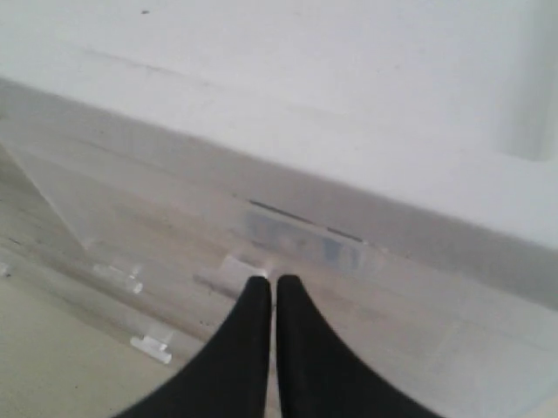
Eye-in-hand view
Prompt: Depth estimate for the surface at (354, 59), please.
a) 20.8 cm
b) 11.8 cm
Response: b) 11.8 cm

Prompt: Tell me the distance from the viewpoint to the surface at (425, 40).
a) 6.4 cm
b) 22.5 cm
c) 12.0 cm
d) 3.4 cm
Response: c) 12.0 cm

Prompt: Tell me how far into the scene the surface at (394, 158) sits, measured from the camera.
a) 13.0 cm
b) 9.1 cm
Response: b) 9.1 cm

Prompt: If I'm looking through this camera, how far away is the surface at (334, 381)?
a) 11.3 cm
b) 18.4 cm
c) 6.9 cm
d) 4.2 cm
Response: c) 6.9 cm

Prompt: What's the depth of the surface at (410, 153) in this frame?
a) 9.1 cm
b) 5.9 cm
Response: a) 9.1 cm

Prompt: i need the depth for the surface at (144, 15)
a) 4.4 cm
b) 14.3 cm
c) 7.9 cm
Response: b) 14.3 cm

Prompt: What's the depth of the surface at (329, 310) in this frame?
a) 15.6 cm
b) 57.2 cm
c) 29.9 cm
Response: a) 15.6 cm

